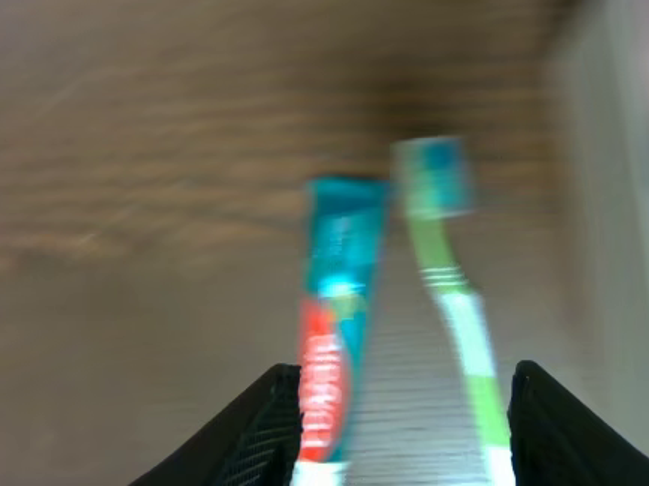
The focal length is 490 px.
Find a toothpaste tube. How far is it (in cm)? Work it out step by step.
Location: (348, 198)
Edges: (302, 330), (365, 334)
Size in the image = sqrt((365 - 302)^2 + (334 - 330)^2) = 63 px
Actual size: about 2.9 cm
Distance = focal length * actual size / size in the image = 490 * 2.9 / 63 = 22.6 cm
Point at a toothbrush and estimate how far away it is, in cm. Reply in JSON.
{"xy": [430, 164], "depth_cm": 22.6}
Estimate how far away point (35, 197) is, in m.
0.247
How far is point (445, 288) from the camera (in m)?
0.227
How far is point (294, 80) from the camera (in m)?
0.240
